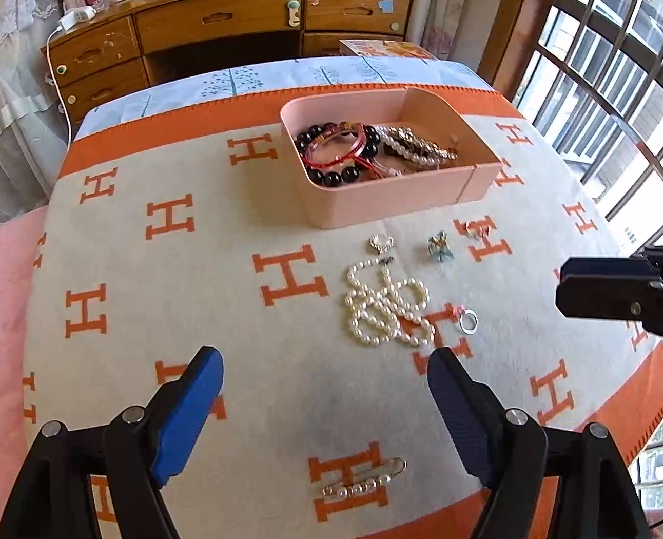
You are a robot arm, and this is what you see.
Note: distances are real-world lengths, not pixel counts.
Between the spot at pixel x=414, y=515 and the spot at pixel x=203, y=324, the distance is 194mm.
The spot at pixel x=297, y=7 sits 678mm from the camera.
The spot at pixel x=414, y=515 sits 152mm from the camera.
Of the spot at pixel x=261, y=223 and the spot at pixel x=287, y=354, the one nearer the lens is the spot at pixel x=287, y=354.
The spot at pixel x=420, y=208 lies at roughly 267mm from the camera.
distance from the spot at pixel x=287, y=354 to the spot at pixel x=297, y=7 is roughly 947mm
